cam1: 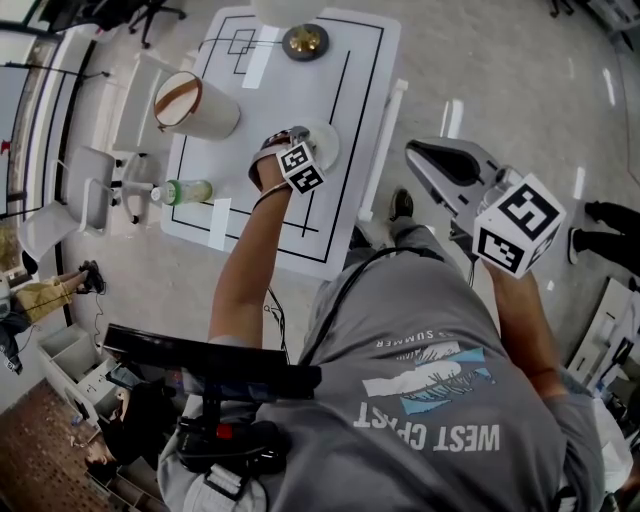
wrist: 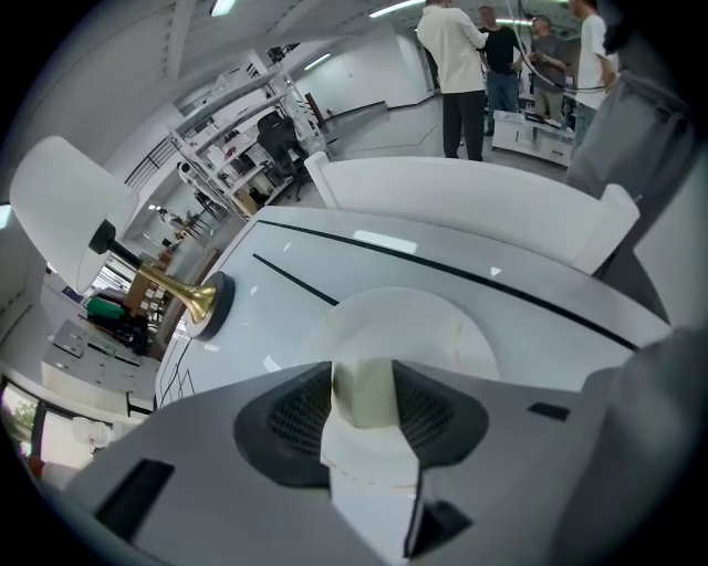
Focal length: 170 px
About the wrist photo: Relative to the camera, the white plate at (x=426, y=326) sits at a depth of 12.4 centimeters.
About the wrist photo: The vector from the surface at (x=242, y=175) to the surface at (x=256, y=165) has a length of 32.2 centimeters.
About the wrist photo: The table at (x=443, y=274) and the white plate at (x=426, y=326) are 5.4 centimeters apart.
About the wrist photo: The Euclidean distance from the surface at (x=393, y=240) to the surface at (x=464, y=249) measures 7.7 centimeters.
